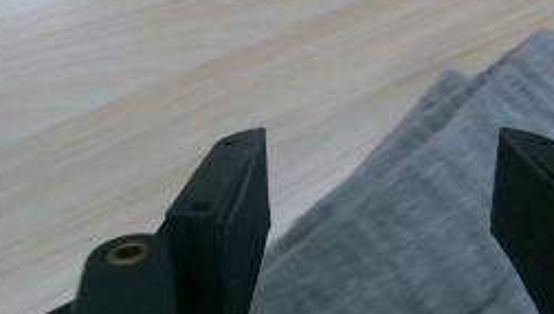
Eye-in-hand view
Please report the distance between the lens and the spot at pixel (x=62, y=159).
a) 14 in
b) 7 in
b

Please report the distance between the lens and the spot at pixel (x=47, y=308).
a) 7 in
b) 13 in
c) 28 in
a

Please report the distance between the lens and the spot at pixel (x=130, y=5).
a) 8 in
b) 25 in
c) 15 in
a

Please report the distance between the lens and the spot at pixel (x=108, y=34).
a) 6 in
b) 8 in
b

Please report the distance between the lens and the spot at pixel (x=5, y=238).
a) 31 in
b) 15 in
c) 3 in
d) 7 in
d

